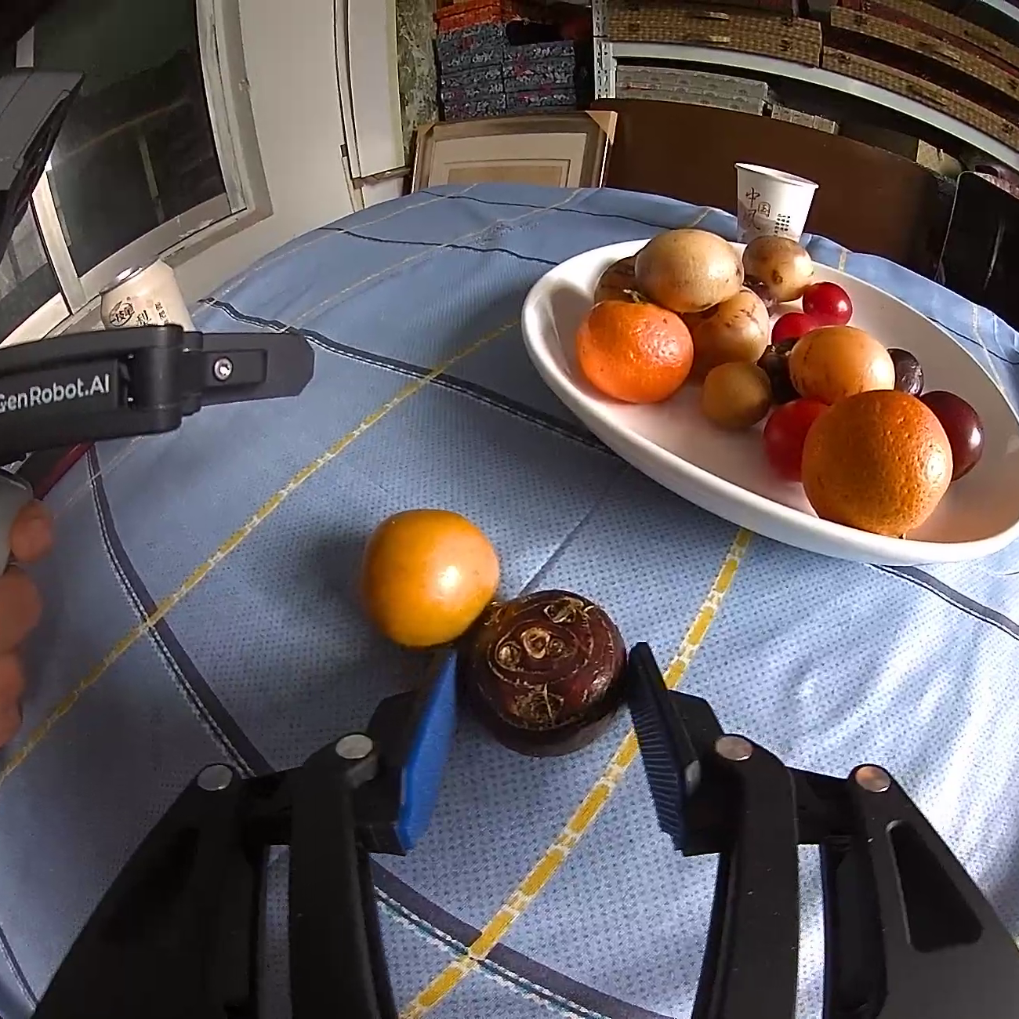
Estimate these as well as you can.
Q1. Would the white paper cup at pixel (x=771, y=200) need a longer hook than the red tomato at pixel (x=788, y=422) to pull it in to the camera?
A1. yes

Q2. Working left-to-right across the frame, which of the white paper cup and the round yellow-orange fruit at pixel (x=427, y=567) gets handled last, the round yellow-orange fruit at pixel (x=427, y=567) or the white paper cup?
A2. the white paper cup

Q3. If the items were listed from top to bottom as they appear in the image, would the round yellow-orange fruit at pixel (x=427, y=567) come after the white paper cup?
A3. yes

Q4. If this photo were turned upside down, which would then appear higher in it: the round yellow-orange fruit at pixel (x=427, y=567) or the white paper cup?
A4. the round yellow-orange fruit

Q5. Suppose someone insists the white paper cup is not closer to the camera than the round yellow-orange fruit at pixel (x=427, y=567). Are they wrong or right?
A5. right

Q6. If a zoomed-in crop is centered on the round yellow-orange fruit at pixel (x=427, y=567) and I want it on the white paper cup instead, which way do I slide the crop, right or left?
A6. right

